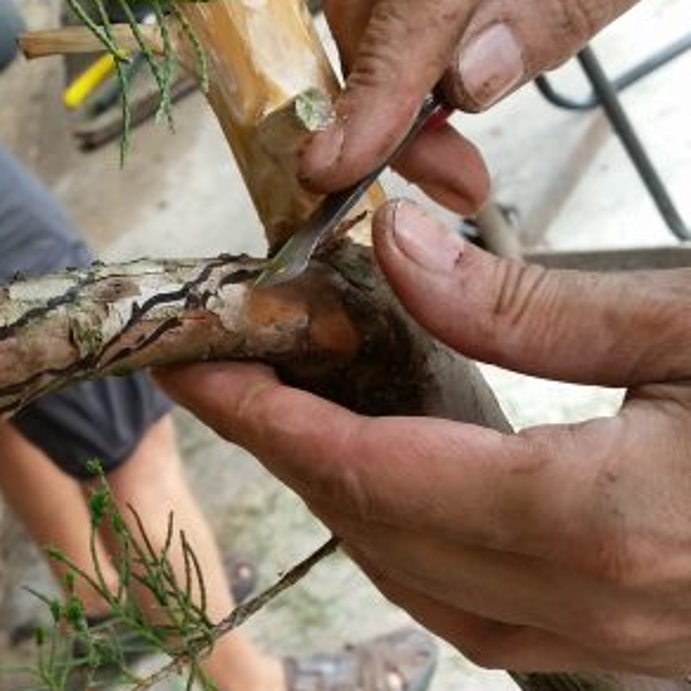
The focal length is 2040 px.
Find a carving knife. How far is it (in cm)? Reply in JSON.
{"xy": [341, 207], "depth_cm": 44.0}
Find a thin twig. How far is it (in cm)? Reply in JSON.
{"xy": [162, 670], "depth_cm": 44.8}
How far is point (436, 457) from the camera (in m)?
0.403
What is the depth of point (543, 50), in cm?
47.9
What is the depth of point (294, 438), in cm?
42.0
